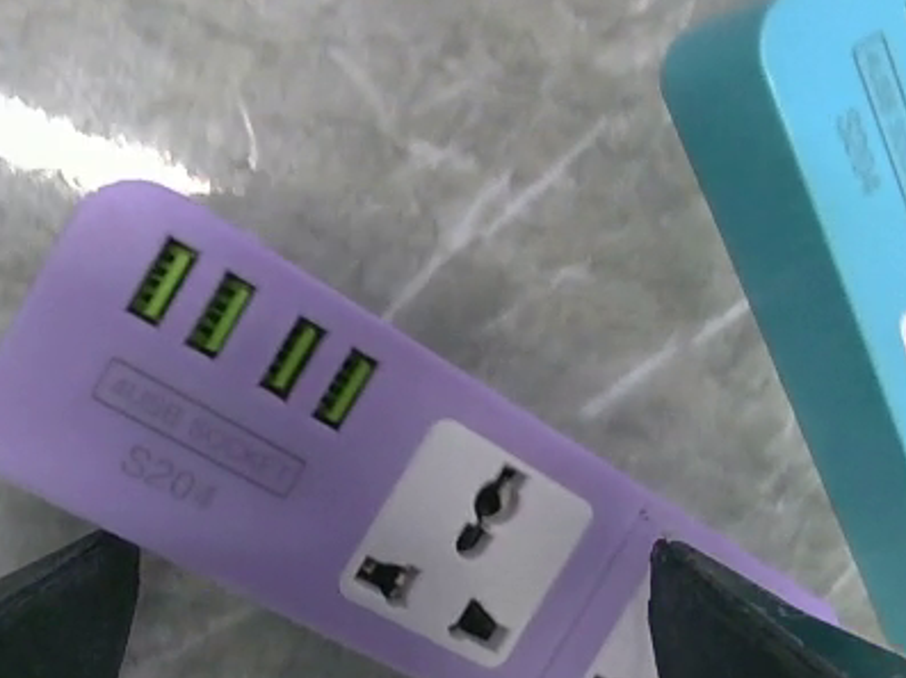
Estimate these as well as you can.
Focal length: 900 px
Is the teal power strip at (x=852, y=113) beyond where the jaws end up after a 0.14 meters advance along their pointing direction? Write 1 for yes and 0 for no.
0
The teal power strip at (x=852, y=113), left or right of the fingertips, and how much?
Approximately 0.079 meters to the right.
